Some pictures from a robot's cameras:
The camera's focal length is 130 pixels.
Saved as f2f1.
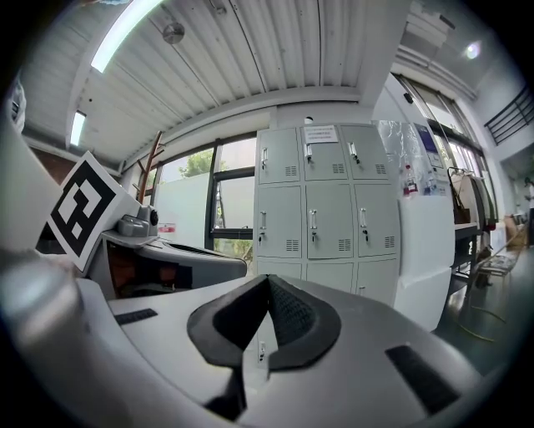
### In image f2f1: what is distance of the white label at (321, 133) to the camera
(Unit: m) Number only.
0.75

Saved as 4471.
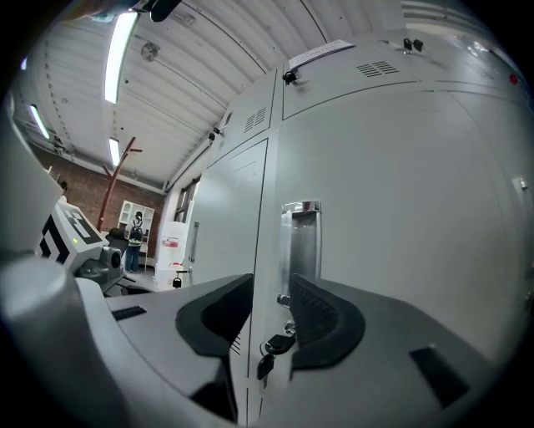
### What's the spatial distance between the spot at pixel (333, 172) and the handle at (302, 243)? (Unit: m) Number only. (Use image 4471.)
0.09

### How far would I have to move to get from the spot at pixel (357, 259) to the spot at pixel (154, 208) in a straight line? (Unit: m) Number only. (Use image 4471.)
4.78

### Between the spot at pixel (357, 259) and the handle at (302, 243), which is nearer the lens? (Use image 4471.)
spot at pixel (357, 259)

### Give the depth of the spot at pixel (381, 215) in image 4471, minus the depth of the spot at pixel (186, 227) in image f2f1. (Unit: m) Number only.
-1.80

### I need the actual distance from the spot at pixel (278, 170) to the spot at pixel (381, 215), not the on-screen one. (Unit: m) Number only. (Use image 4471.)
0.14

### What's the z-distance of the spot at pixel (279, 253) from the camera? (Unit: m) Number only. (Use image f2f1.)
0.71

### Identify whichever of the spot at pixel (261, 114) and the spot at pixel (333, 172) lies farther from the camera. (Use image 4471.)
spot at pixel (261, 114)

